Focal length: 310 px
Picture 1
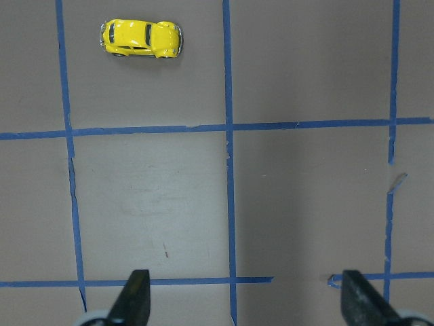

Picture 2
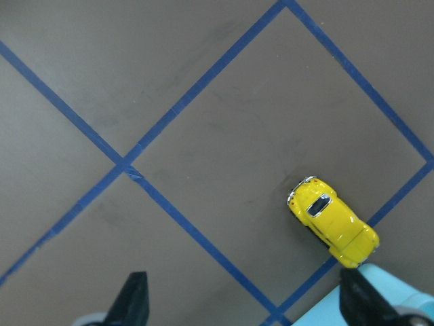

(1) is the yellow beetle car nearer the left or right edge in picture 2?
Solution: right
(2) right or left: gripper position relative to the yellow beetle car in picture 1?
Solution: right
